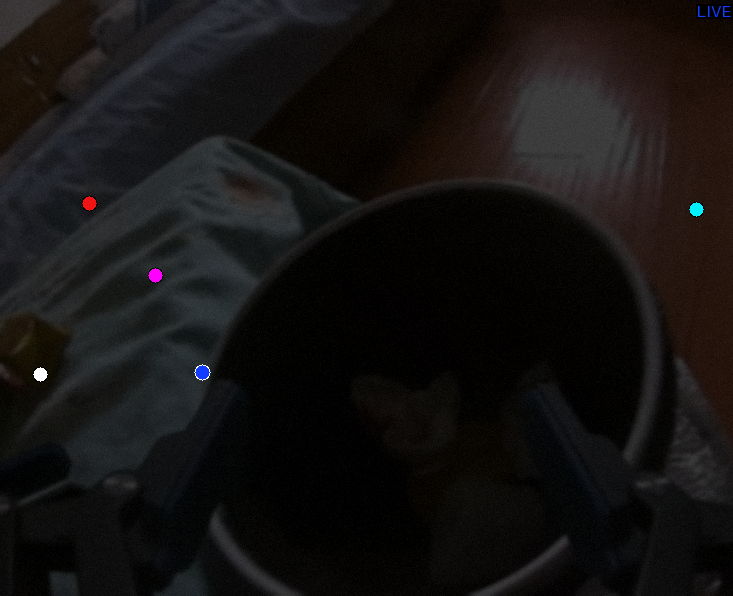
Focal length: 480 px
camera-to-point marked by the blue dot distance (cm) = 21.9
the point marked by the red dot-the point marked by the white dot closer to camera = point marked by the white dot
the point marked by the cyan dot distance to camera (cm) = 63.8
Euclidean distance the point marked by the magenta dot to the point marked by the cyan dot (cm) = 78.1
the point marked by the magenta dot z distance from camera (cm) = 26.4
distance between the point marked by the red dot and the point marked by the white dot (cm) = 40.6
